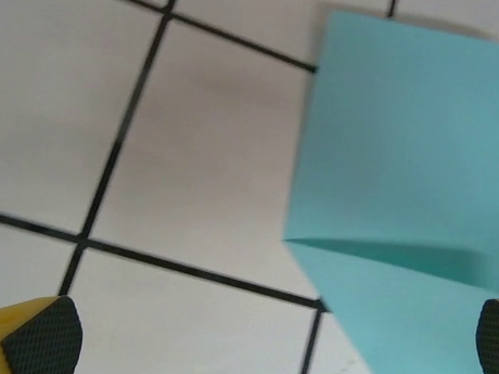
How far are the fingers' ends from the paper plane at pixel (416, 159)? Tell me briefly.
approx 0.134 m
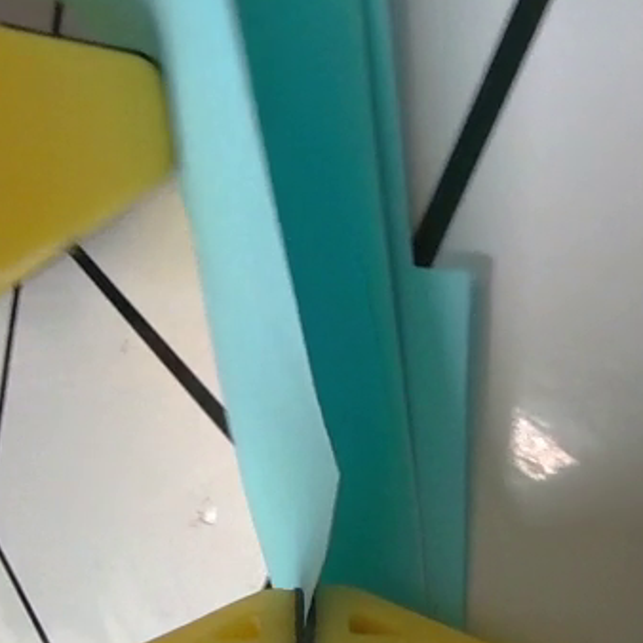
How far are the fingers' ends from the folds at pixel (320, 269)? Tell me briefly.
approx 0.045 m
